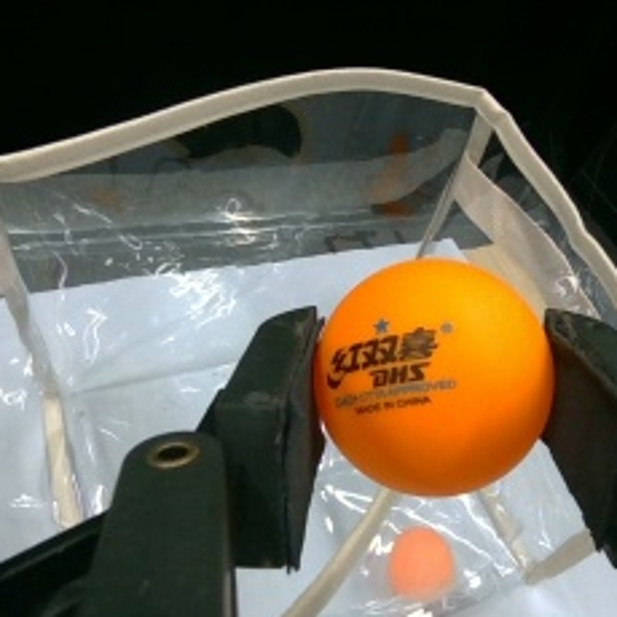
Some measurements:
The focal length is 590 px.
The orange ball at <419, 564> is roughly 0.034 m across.
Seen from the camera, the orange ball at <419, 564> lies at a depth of 0.319 m.
